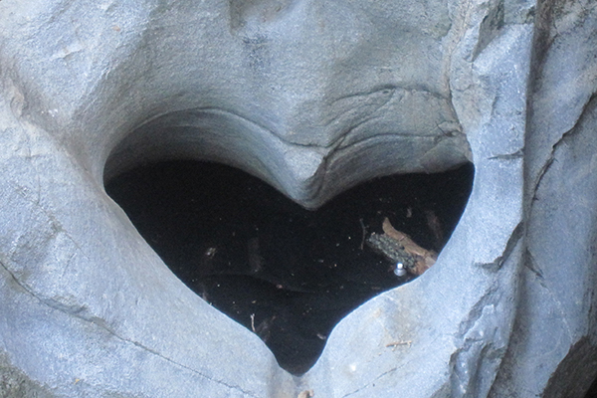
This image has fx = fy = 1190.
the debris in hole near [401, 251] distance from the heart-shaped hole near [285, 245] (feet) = 0.6
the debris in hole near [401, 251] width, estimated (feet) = 0.2
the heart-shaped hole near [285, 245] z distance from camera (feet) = 6.6
